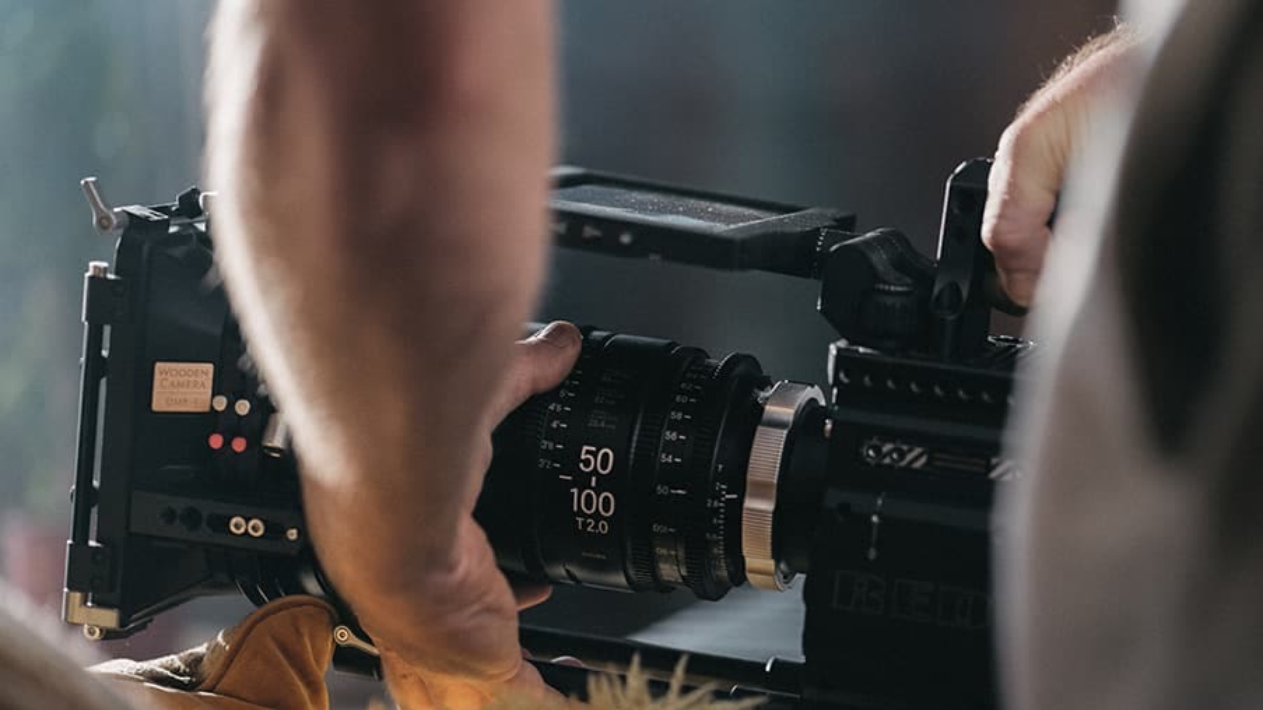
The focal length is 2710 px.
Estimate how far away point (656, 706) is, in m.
0.826
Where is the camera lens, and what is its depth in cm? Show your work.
Position in the image: (653, 473)
Edge pixels: (483, 489), (821, 453)
Size in pixels = √((821 − 483)² + (489 − 453)²) = 340 px
True size ≈ 13.0 cm
Distance from the camera = focal length × true size ÷ size in pixels = 2710 × 13.0 ÷ 340 = 103.6 cm
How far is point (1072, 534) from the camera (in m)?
0.580
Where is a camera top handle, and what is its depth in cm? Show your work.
Position in the image: (806, 248)
Edge pixels: (554, 201), (1020, 310)
Size in pixels = √((1020 − 554)² + (310 − 201)²) = 479 px
True size ≈ 17.4 cm
Distance from the camera = focal length × true size ÷ size in pixels = 2710 × 17.4 ÷ 479 = 98.4 cm
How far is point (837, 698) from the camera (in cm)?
98.6
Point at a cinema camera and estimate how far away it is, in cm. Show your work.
Position in the image: (624, 475)
Edge pixels: (86, 406), (988, 524)
Size in pixels = √((988 − 86)² + (524 − 406)²) = 910 px
True size ≈ 34.3 cm
Distance from the camera = focal length × true size ÷ size in pixels = 2710 × 34.3 ÷ 910 = 102.1 cm
